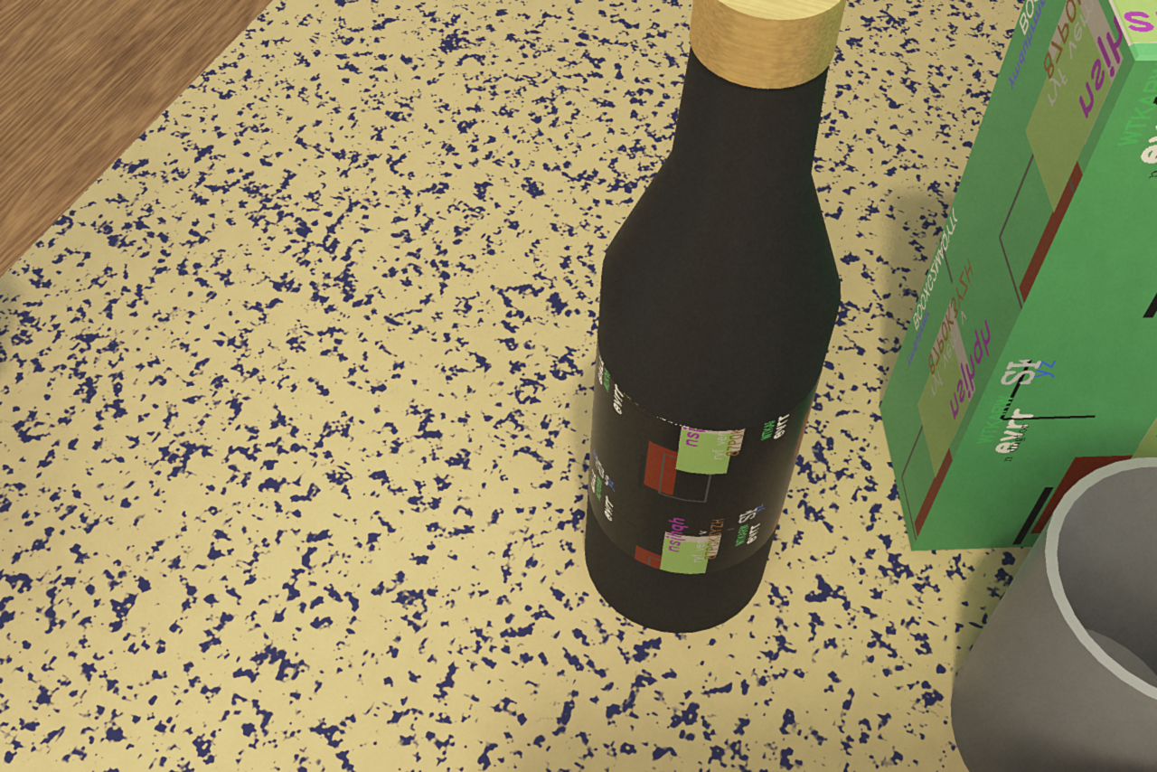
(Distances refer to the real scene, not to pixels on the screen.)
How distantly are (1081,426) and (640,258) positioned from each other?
159 millimetres

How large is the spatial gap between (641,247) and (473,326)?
0.194 metres

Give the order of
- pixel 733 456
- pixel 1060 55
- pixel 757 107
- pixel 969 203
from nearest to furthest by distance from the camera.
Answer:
1. pixel 757 107
2. pixel 1060 55
3. pixel 733 456
4. pixel 969 203

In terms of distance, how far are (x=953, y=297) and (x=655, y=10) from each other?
266mm

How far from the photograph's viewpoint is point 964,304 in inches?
15.56

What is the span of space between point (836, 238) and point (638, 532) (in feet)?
0.640

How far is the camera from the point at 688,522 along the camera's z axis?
38.0 centimetres

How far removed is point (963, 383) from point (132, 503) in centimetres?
27.1

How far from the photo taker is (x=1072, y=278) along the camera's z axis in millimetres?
343

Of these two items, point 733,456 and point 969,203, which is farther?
point 969,203

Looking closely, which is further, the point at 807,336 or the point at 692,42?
the point at 807,336

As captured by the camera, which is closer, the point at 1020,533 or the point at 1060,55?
the point at 1060,55

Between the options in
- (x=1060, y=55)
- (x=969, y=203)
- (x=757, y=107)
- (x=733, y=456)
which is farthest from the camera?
(x=969, y=203)

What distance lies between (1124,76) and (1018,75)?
0.199ft

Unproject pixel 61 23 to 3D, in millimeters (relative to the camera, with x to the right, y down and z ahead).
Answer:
(-757, -531, 1997)

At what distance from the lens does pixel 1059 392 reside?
1.259ft

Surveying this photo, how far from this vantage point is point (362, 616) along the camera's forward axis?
1.431 ft

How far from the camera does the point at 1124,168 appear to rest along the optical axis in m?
0.312

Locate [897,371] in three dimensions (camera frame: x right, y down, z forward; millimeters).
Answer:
(109, -5, 466)

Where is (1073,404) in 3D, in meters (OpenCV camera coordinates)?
(0.141, 0.005, 0.389)

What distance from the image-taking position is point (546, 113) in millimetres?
575

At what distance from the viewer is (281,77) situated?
1.914ft

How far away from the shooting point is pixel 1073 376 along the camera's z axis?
378mm
